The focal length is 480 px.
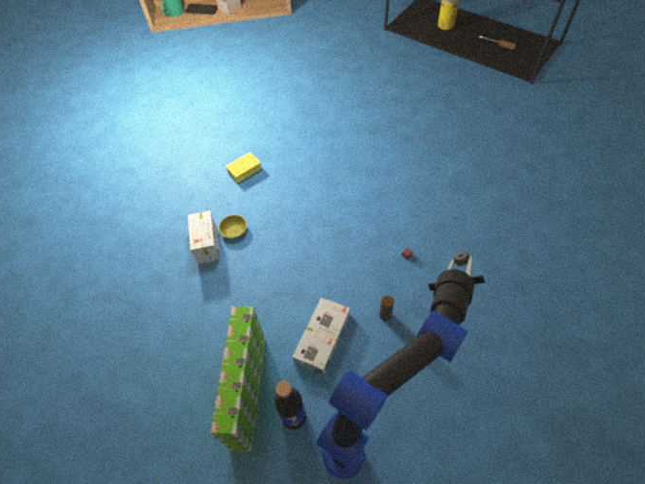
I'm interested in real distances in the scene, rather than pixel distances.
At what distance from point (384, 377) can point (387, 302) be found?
1.228 feet

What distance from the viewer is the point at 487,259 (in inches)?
53.74

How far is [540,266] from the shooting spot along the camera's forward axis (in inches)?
52.97

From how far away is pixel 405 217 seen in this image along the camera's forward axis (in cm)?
146.0

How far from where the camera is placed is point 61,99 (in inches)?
72.74

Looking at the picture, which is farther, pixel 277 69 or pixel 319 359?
pixel 277 69

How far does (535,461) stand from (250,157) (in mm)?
1169

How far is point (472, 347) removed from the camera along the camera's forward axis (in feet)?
4.014

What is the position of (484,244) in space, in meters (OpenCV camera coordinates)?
(0.473, 0.007, 1.394)

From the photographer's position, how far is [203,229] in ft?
4.500

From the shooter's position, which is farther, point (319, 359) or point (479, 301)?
point (479, 301)

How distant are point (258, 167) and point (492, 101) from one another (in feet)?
2.906

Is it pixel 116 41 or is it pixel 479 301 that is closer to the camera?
pixel 479 301

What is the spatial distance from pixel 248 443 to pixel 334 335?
12.88 inches

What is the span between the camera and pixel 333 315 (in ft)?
4.094

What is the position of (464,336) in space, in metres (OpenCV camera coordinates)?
(0.271, 0.181, 0.913)

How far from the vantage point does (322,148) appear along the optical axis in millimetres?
1638
